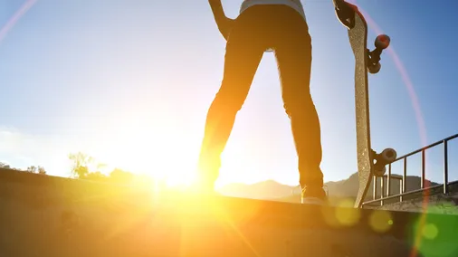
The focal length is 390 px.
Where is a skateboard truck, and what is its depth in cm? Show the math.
Location: (376, 53)
Edges: (370, 72), (385, 34)
Size in the image = sqrt((385 - 370)^2 + (72 - 34)^2) = 41 px
Physical size ≈ 16.5 cm
Distance = focal length * physical size / size in the image = 390 * 16.5 / 41 = 157.0 cm
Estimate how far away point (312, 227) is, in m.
0.777
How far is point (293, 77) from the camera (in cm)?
122.9
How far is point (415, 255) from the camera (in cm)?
79.5
